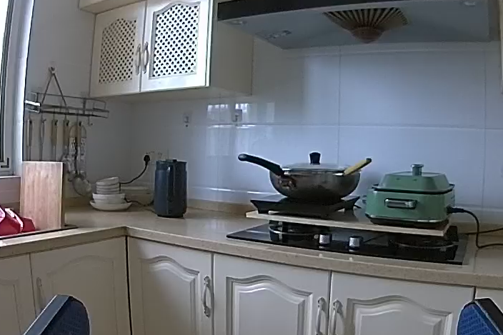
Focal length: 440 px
**Question:** For the green pot at x=416, y=196, is its width over 76 millimeters? Reply YES or NO.
**Answer:** YES

**Question:** Camera distance of the green pot at x=416, y=196 in millimeters?
**Answer:** 1196 millimeters

